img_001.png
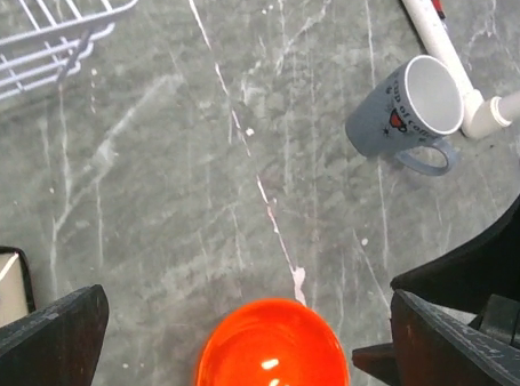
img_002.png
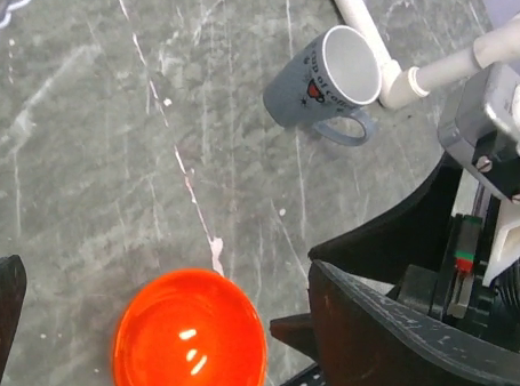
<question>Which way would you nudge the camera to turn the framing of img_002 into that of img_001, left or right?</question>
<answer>Left</answer>
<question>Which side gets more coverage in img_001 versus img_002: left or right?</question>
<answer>Left</answer>
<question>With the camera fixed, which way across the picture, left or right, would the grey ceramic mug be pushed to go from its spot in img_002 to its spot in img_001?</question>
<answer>Right</answer>
